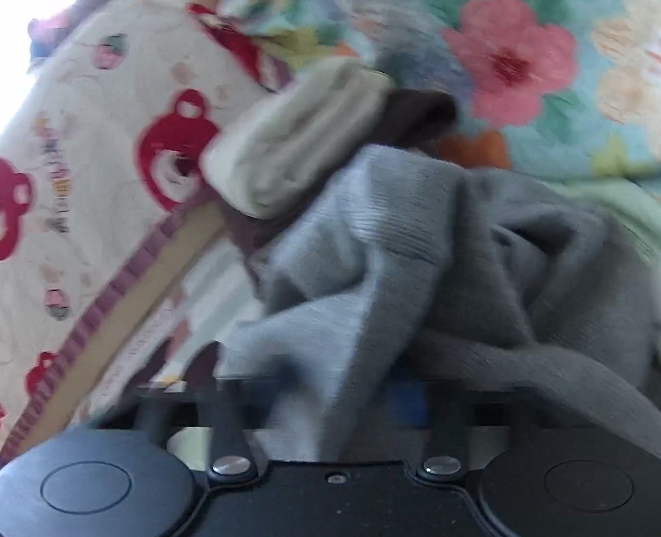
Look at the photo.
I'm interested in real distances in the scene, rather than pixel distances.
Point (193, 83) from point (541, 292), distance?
~0.688 metres
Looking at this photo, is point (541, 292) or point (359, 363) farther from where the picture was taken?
point (541, 292)
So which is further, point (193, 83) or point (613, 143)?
point (193, 83)
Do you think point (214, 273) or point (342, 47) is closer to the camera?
point (342, 47)
